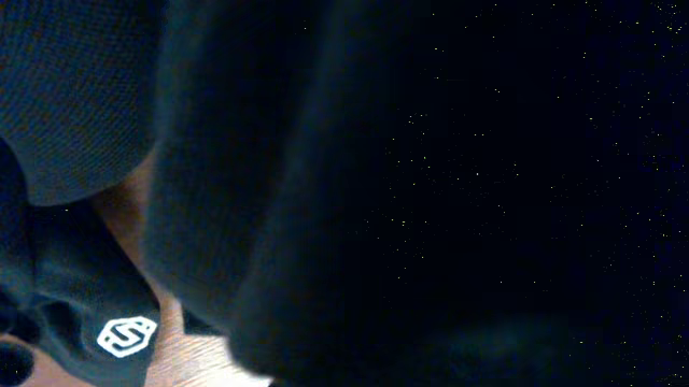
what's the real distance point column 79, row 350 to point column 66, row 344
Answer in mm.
roughly 5 mm
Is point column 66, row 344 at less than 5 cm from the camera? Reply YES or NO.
NO
